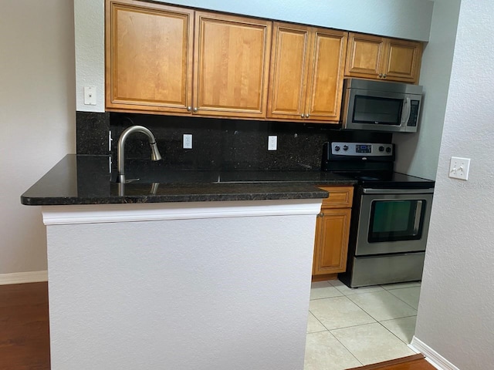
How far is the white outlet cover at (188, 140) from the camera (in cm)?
291.4
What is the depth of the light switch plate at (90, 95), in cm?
235.4
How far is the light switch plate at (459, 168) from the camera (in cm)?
186.9
